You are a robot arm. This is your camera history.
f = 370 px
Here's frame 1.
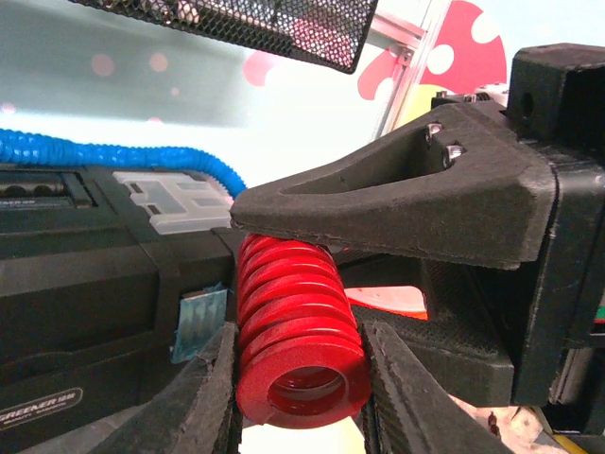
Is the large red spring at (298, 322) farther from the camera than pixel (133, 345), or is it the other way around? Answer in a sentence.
Out of the large red spring at (298, 322) and pixel (133, 345), the one further from the camera is pixel (133, 345).

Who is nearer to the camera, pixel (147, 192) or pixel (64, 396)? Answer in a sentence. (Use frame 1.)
Looking at pixel (147, 192) and pixel (64, 396), what sits nearer the lens is pixel (64, 396).

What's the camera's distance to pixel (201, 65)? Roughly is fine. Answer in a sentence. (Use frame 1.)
The camera is separated from pixel (201, 65) by 17 inches.

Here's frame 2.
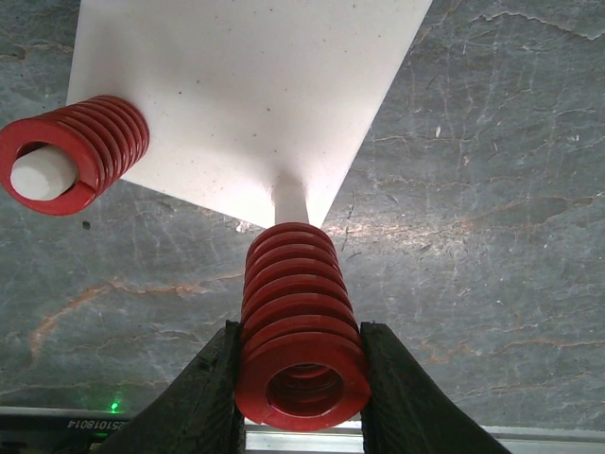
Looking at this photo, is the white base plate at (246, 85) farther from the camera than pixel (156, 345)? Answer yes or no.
No

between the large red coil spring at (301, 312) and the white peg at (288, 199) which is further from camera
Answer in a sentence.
When the large red coil spring at (301, 312) and the white peg at (288, 199) are compared by camera distance, the farther is the white peg.

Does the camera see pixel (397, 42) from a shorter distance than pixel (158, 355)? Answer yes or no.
Yes

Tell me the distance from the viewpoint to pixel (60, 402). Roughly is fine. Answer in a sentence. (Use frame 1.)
Pixel (60, 402) is at a depth of 11 inches.

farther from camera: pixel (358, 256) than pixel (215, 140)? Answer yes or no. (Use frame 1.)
No

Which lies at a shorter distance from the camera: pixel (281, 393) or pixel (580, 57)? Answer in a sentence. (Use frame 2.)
Of pixel (580, 57) and pixel (281, 393), the one nearer the lens is pixel (281, 393).

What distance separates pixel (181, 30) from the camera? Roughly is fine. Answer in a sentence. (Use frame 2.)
The camera sees pixel (181, 30) at a depth of 6 inches.

